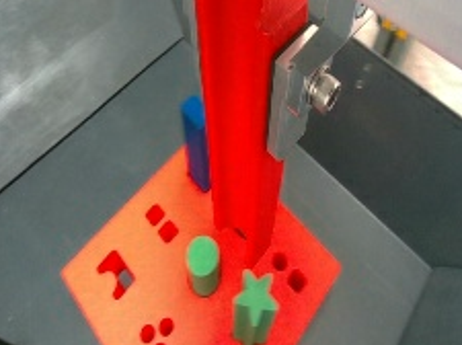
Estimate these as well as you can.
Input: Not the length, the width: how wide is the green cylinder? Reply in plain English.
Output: 3.1 centimeters or so.
